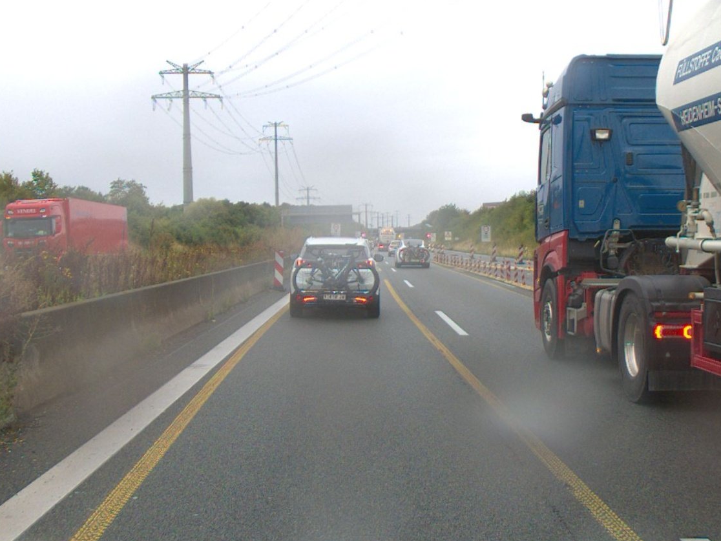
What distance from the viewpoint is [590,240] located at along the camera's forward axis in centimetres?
1268

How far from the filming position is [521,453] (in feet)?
25.1

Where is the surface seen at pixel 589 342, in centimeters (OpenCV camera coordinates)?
(280, 84, 1282)

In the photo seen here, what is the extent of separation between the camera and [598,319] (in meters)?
12.2

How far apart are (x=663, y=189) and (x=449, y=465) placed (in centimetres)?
661

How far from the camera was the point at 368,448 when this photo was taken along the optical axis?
7.82 m

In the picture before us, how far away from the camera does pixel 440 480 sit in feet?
22.3

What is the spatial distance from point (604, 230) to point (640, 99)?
5.28 ft

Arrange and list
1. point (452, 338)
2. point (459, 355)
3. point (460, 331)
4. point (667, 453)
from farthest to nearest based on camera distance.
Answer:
point (460, 331), point (452, 338), point (459, 355), point (667, 453)

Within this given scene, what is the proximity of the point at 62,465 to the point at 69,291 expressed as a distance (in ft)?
18.9

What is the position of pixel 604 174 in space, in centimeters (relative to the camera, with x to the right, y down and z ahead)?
(296, -111, 1263)

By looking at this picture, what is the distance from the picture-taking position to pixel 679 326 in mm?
9093

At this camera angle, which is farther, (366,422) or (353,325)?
(353,325)

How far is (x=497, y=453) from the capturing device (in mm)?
7759

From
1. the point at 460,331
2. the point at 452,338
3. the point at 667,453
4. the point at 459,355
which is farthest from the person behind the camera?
the point at 460,331

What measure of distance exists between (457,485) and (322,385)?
4620 mm

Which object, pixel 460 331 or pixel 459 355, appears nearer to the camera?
pixel 459 355

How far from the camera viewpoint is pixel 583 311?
41.1 ft

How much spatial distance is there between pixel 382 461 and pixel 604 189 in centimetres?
638

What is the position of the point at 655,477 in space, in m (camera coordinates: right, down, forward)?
(1.95, 1.30, 6.94)

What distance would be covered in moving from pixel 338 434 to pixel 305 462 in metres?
0.97

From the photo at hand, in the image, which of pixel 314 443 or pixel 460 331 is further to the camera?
pixel 460 331

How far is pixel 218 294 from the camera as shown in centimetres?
2193
